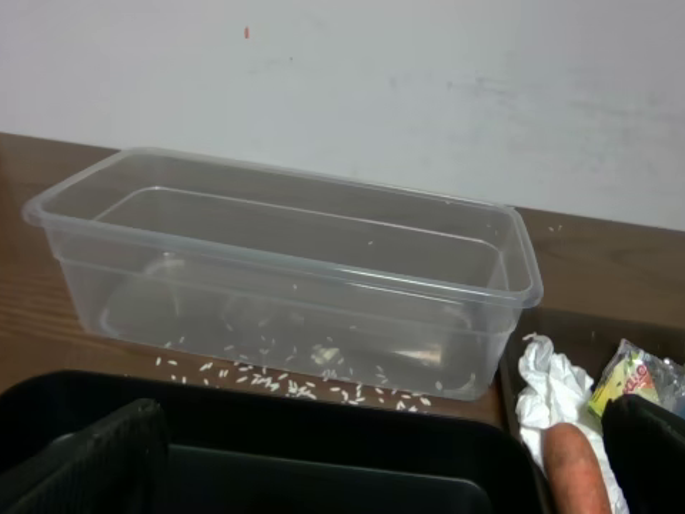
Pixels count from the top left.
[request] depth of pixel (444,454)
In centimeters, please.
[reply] 25.3 centimeters
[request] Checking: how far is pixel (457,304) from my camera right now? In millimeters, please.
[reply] 261 millimeters
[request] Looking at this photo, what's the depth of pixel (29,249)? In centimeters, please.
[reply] 43.4 centimeters
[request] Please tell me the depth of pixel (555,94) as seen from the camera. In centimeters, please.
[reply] 52.4 centimeters
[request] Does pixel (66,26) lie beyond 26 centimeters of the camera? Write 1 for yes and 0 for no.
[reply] 1
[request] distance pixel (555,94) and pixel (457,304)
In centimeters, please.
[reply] 38.9 centimeters
